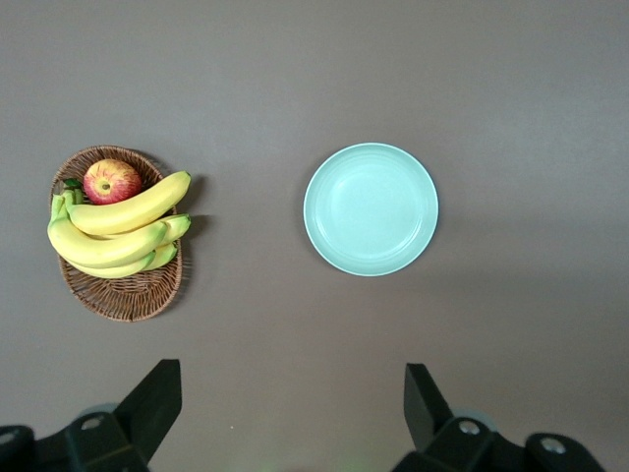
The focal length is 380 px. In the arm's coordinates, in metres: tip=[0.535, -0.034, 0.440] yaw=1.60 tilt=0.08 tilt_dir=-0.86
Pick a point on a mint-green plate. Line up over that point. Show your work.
Mint-green plate: at (370, 202)
Spot straight below the gripper: (329, 241)
Offset right in the picture ≈ 0.063 m
Offset up in the picture ≈ 0.060 m
Picture right, in the arm's axes = (cos(yaw), sin(yaw)) = (cos(1.60), sin(1.60)) = (-0.029, 1.000)
Picture up, in the arm's axes = (-sin(yaw), cos(yaw)) = (-1.000, -0.029)
Move = offset right × picture right + offset up × picture up = 0.063 × (-0.029, 1.000) + 0.060 × (-1.000, -0.029) = (-0.062, 0.061) m
Goal = tip + move = (0.535, -0.034) + (-0.062, 0.061) = (0.473, 0.027) m
Distance to move = √((-0.062)² + 0.061²) = 0.087 m
Lined up already (within 0.02 m)? 0.087 ≥ 0.02, so no
